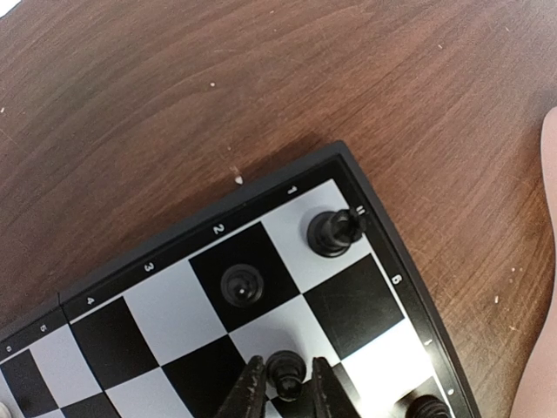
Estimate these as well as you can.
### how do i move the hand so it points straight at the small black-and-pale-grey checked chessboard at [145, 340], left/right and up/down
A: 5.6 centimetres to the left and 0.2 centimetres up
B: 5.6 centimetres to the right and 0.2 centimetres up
A

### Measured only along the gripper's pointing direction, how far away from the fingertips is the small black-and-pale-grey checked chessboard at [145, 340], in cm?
0.7 centimetres

